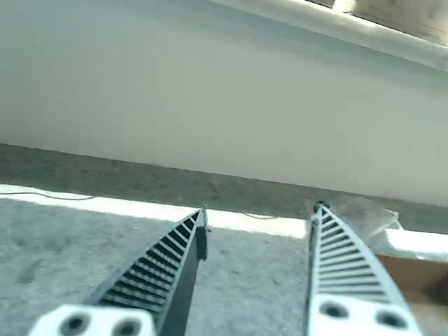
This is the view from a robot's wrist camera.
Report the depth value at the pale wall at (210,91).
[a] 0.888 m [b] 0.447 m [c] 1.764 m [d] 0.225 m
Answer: b
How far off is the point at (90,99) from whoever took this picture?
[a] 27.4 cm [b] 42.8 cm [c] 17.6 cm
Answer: b
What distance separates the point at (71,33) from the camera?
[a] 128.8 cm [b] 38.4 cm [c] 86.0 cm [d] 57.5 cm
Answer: b
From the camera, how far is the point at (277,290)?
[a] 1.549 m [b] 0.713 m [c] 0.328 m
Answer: c
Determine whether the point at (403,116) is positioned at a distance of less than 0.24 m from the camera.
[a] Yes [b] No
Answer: b
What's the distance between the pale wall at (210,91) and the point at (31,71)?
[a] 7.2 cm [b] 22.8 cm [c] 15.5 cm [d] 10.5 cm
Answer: b
